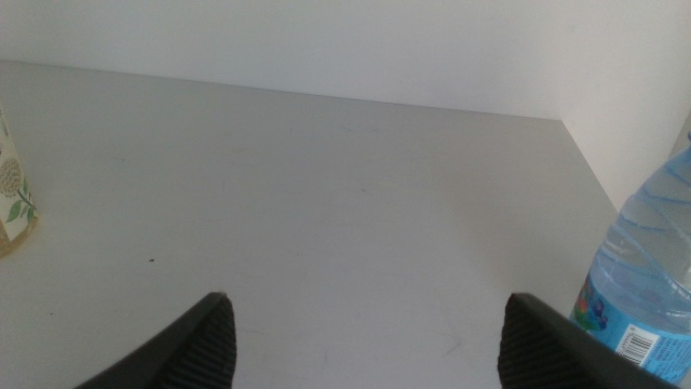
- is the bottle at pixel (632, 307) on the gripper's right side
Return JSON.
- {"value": true}
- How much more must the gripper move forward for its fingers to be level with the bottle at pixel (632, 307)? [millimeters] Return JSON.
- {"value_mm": 112}
